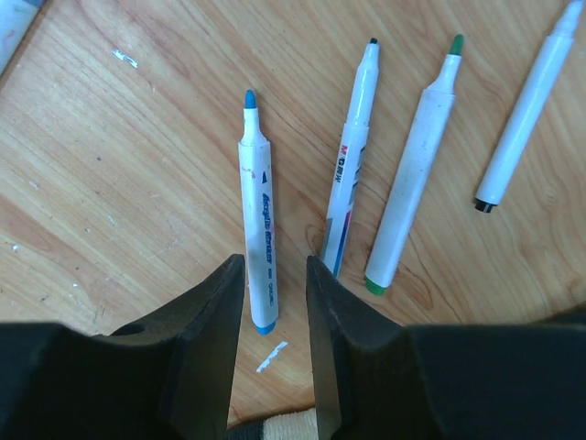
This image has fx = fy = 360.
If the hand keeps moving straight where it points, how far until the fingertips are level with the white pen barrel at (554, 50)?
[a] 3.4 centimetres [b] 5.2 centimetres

[b] 5.2 centimetres

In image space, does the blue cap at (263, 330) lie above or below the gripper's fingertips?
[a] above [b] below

[b] below

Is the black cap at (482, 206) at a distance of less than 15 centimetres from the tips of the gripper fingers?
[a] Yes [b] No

[a] Yes

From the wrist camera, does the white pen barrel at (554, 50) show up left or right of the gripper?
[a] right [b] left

[a] right

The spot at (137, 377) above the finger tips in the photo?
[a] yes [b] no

[b] no

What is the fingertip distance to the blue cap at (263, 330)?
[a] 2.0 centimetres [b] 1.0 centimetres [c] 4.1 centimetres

[c] 4.1 centimetres

